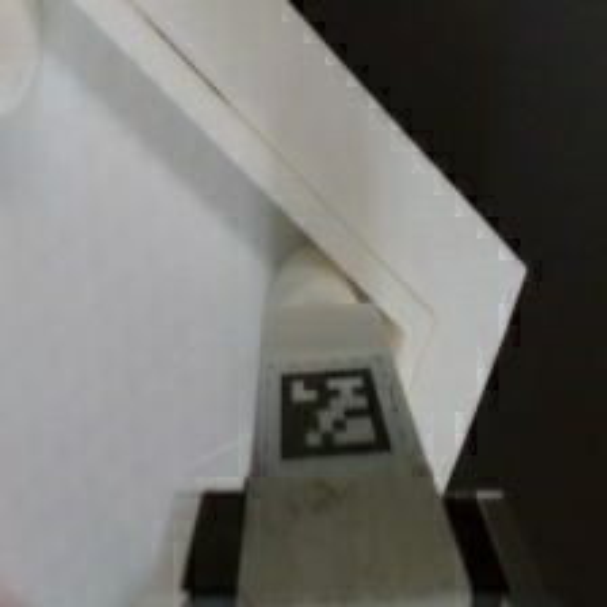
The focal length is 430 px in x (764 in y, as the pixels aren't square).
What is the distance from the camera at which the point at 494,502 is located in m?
0.076

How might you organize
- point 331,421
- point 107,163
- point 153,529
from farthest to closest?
point 153,529, point 107,163, point 331,421

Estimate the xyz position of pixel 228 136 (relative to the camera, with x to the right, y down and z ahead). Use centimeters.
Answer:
(-2.1, -2.4, 11.5)

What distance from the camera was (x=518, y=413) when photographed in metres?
0.165

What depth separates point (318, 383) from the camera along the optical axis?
84 mm

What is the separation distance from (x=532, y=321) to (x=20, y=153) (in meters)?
0.179

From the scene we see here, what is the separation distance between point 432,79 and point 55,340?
0.137m

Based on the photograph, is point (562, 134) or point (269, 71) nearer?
point (269, 71)

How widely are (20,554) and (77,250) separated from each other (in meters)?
0.069

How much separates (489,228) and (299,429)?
79 mm

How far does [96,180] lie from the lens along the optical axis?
0.139 metres

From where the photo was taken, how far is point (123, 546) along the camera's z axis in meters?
0.159

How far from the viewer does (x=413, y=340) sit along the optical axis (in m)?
0.128

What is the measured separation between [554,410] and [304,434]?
13.4 cm

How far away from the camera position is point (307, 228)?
12.0 cm

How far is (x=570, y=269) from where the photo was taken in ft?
0.519

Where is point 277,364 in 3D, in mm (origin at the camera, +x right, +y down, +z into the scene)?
(-6, 8, 89)

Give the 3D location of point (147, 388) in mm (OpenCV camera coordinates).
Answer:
(-56, 18, 151)

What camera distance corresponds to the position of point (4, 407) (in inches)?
5.81

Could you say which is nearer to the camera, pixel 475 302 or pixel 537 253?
pixel 475 302

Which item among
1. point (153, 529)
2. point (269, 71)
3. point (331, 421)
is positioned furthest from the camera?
point (153, 529)

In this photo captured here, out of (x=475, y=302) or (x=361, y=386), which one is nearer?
(x=361, y=386)

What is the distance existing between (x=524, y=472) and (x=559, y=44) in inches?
3.55
